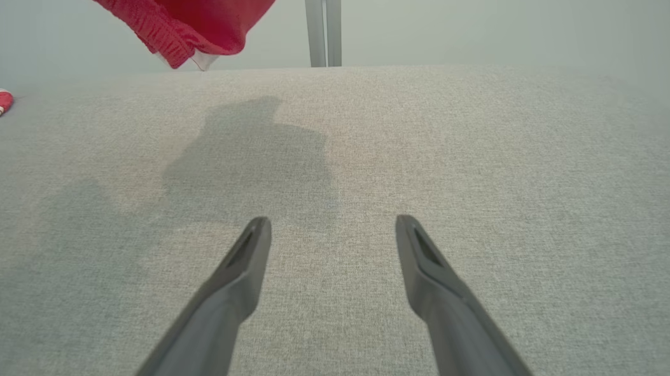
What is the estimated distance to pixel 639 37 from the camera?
69.5cm

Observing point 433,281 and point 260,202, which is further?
point 260,202

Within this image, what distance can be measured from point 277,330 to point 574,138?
0.317 meters

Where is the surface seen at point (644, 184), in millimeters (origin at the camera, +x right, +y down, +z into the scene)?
(253, -3, 257)

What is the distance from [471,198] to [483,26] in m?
0.623

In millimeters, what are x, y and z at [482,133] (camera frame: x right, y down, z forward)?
(141, -52, 307)

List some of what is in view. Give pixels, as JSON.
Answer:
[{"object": "garment", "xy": [181, 11]}]

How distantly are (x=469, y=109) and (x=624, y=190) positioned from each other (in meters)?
0.153

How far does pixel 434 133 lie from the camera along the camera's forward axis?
0.307 m

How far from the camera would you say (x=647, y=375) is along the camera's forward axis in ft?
0.533

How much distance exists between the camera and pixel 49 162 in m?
0.291

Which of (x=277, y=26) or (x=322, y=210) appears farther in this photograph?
(x=277, y=26)

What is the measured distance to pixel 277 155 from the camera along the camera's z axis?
28.4 cm

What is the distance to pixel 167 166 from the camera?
27.7 centimetres

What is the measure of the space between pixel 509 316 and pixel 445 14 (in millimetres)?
690

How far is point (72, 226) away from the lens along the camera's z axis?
0.232 metres

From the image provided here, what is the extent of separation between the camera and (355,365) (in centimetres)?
16.9

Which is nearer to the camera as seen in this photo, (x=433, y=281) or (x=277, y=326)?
(x=433, y=281)
